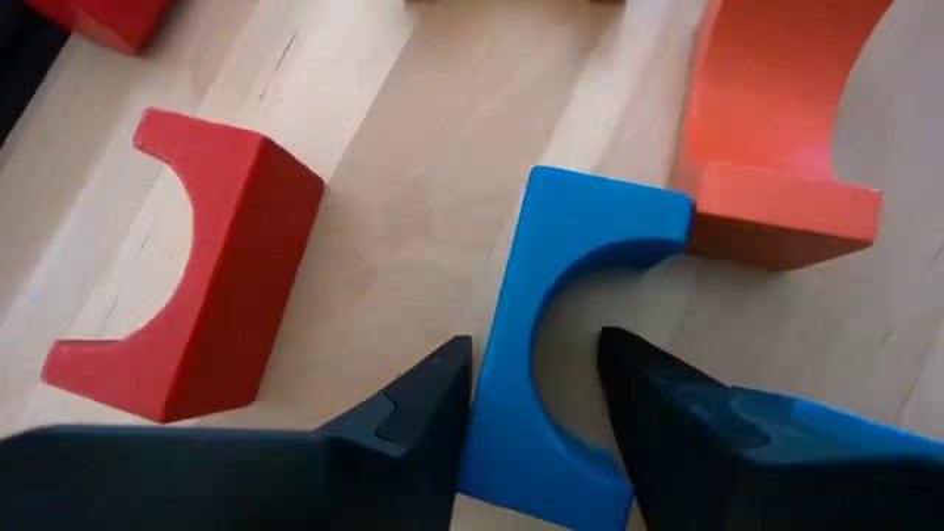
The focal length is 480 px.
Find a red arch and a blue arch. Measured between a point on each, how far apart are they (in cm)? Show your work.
Red arch: at (193, 280), depth ≈ 9.3 cm
Blue arch: at (509, 334), depth ≈ 8.5 cm
Offset across the image ≈ 6.2 cm
Depth offset = 9.3 − 8.5 = 0.8 cm
Total distance = √(offset across the image² + depth offset²) = √(6.2² + 0.8²) = 6.3 cm
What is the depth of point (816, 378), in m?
0.10
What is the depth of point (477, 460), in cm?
8.3
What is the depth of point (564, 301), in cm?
11.2
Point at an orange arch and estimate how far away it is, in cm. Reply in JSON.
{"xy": [775, 140], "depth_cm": 9.6}
